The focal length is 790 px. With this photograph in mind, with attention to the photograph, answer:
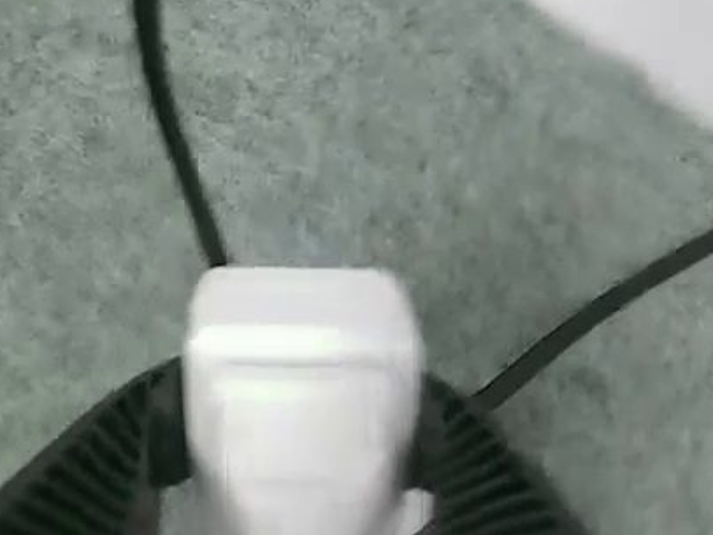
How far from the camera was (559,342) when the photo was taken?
190mm

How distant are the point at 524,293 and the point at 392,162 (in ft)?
0.143

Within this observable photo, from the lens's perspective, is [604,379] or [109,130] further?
[604,379]

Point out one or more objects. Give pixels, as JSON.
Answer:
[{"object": "white plug", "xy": [299, 441]}]

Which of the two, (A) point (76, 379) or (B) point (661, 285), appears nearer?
(A) point (76, 379)

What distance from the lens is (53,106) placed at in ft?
0.536

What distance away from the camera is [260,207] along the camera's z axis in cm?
17.3

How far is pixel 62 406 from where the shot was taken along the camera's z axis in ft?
0.489

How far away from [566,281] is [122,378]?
4.16 inches

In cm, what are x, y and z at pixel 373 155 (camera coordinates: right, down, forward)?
(0.4, -2.6, 18.6)

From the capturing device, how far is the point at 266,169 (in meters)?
0.176

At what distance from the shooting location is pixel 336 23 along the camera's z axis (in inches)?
7.58

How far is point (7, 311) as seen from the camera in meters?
0.150

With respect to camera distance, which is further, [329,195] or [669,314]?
[669,314]

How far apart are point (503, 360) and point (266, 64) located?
0.088 metres

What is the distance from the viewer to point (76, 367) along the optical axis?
0.498ft

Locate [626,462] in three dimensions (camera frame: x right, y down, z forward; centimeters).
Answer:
(6.2, 4.5, 18.9)

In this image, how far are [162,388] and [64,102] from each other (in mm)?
77
